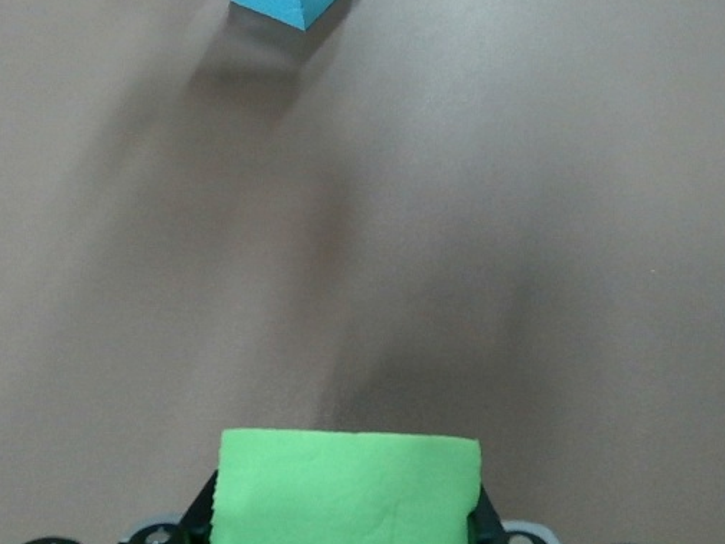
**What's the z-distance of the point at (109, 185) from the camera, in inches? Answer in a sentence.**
The camera is separated from the point at (109, 185) by 11.5 in.

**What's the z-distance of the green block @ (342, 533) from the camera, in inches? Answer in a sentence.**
The camera is separated from the green block @ (342, 533) by 4.6 in.

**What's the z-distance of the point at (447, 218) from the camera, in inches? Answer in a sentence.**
The camera is separated from the point at (447, 218) by 10.6 in.

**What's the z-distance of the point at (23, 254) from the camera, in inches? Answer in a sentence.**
The camera is separated from the point at (23, 254) by 10.8 in.

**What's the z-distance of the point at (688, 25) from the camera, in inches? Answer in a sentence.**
The camera is separated from the point at (688, 25) by 12.8 in.

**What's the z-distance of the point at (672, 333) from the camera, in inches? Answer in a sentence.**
The camera is separated from the point at (672, 333) by 9.2 in.

